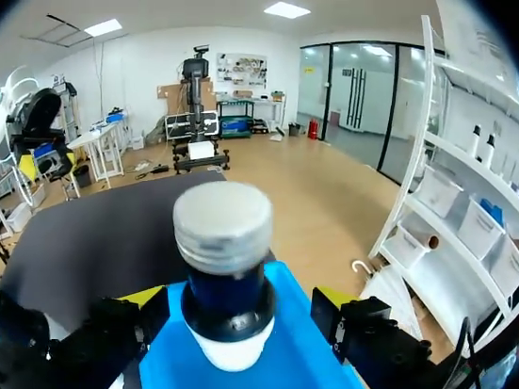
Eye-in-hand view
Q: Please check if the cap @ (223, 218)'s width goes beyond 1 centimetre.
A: yes
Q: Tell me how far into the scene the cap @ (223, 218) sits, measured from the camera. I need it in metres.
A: 0.068 metres
